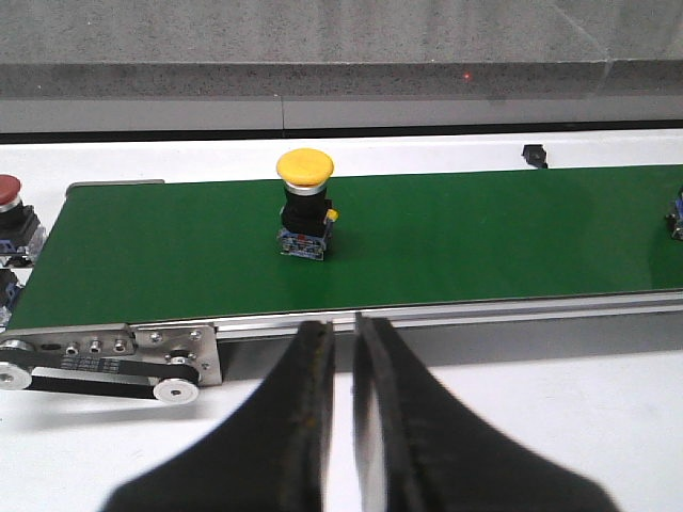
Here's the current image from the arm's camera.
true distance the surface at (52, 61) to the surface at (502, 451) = 616 millimeters
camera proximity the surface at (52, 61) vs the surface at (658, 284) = the surface at (658, 284)
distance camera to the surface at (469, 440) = 69 millimeters
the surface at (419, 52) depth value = 594 millimeters
